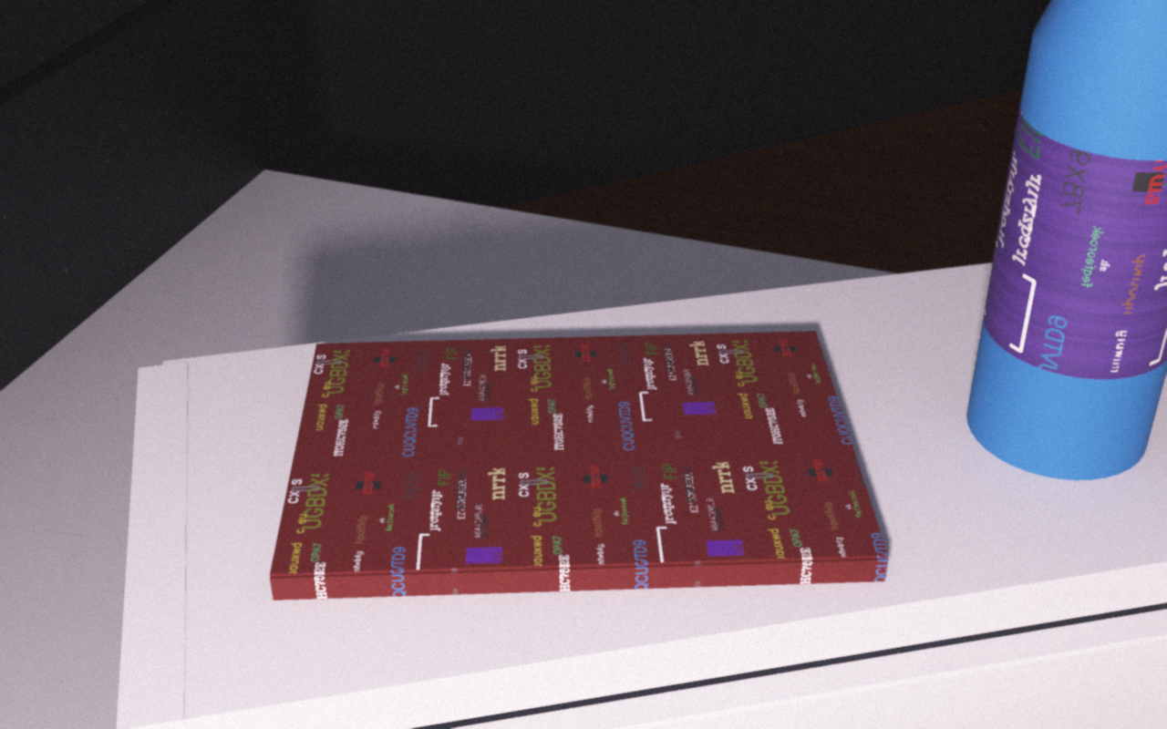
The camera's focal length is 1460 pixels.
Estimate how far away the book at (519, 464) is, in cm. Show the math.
Physical size ≈ 18.2 cm
Opposite edges: (290, 472), (855, 454)
Size in the image = √((855 − 290)² + (472 − 454)²) = 565 px
Distance from the camera = focal length × physical size ÷ size in the image = 1460 × 18.2 ÷ 565 = 47.0 cm
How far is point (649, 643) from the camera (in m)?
0.416
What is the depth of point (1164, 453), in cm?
48.9
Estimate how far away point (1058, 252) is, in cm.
43.8
